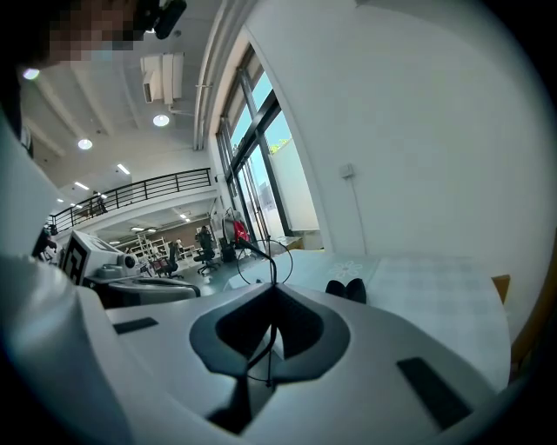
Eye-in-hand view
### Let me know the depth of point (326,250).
3.8 ft

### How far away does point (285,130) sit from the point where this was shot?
5.3 ft

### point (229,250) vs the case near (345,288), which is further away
point (229,250)

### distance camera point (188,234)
14.1 ft

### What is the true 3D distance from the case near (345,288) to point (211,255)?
12.8 ft

